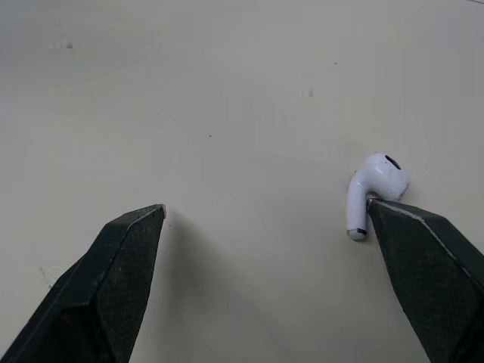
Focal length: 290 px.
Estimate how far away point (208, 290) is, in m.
0.097
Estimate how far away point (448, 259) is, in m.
0.062
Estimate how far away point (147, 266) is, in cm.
8.4
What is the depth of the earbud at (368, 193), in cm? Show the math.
Physical size: about 2.5 cm
Endpoints: (346, 218), (397, 164)
Size in the image = sqrt((397 - 346)^2 + (218 - 164)^2) = 74 px
Depth = focal length * physical size / size in the image = 290 * 2.5 / 74 = 9.8 cm
